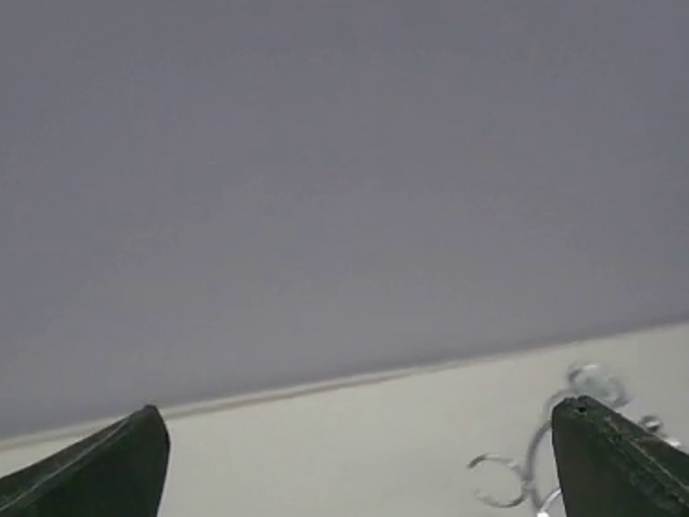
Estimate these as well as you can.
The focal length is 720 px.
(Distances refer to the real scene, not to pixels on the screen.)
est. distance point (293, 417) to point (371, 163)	324 millimetres
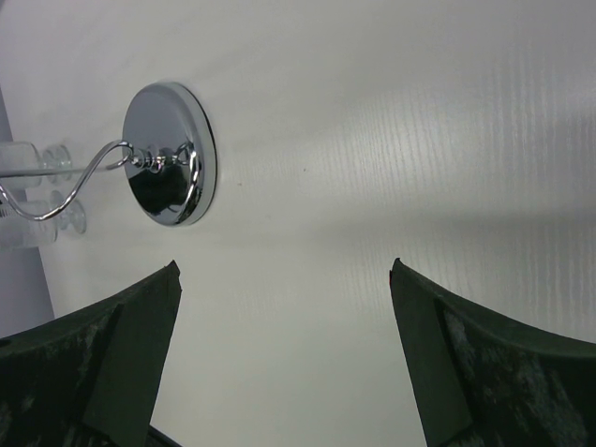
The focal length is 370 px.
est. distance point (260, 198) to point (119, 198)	264 millimetres
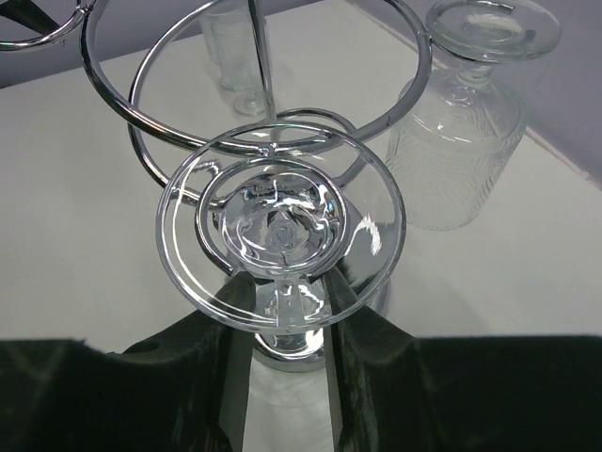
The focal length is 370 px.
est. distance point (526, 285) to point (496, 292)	30 millimetres
